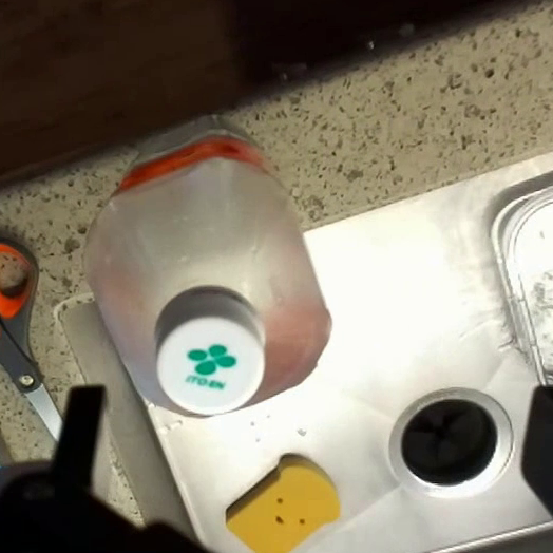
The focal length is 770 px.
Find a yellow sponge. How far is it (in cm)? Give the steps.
Pixel: (284, 509)
Endpoints: (247, 545), (325, 474)
Apparent size = sqrt((325 - 247)^2 + (545 - 474)^2) = 105 px
True size: about 10.3 cm
Distance = focal length * true size / apparent size = 770 * 10.3 / 105 = 75.5 cm
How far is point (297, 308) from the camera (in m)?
0.252
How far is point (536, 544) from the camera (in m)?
0.729
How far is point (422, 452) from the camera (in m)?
0.726
